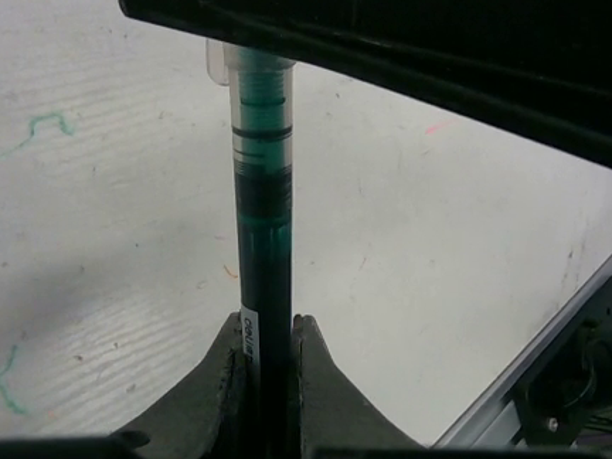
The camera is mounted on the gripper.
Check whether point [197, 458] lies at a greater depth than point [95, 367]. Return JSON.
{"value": false}
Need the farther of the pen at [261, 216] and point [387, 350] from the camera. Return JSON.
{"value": "point [387, 350]"}
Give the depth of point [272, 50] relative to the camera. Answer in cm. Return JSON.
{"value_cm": 7.1}
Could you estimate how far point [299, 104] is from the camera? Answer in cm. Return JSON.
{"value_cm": 27.8}
